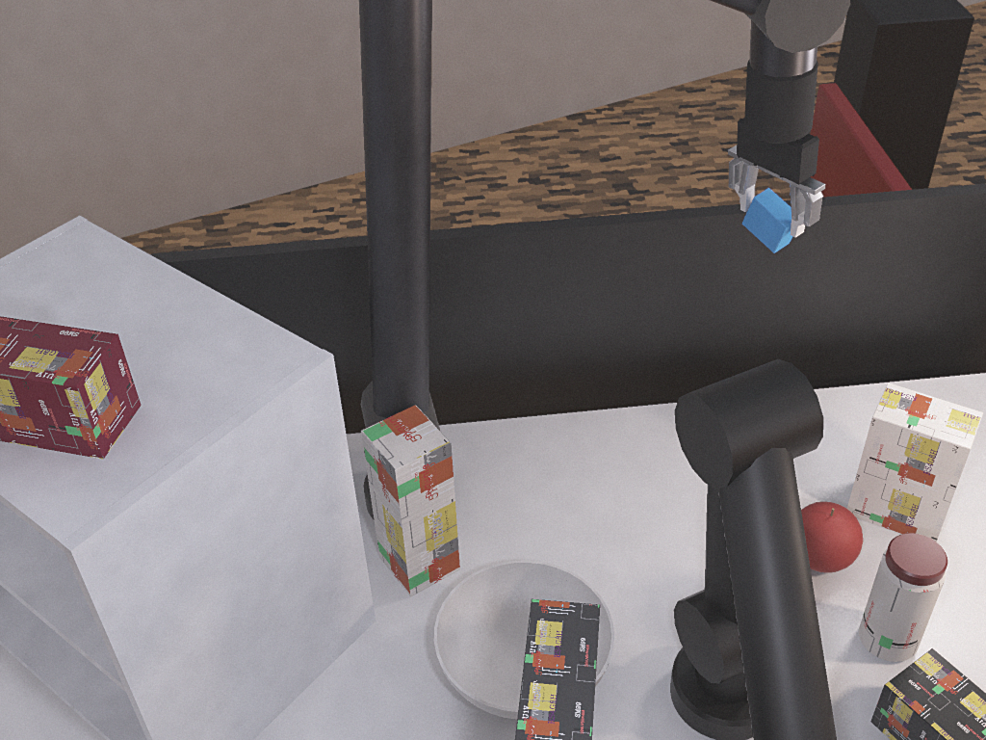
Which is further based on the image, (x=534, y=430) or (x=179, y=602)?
(x=534, y=430)

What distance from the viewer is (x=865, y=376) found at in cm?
155.1

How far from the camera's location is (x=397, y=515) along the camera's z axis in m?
1.154

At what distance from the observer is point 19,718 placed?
1137 mm

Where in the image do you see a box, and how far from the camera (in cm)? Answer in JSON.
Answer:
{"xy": [412, 498], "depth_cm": 114.1}

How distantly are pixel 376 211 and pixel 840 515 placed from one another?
59.7cm

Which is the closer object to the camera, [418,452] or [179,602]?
[179,602]

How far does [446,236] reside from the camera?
1325 millimetres

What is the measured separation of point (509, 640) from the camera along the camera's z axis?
1.186 m

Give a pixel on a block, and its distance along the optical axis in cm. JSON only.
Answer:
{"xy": [769, 220], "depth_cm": 116.8}

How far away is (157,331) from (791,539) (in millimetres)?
566

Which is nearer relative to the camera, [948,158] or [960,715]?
[960,715]

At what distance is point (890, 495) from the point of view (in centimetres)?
125.7

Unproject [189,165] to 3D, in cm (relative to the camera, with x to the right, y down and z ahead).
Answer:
(-88.9, -59.9, 328.4)

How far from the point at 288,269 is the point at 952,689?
0.839m

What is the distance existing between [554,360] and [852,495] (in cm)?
41.0

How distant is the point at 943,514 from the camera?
1235mm

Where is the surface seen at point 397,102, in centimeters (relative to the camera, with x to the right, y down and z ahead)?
(-8.2, -23.0, 96.5)

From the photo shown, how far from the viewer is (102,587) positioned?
84.8 cm
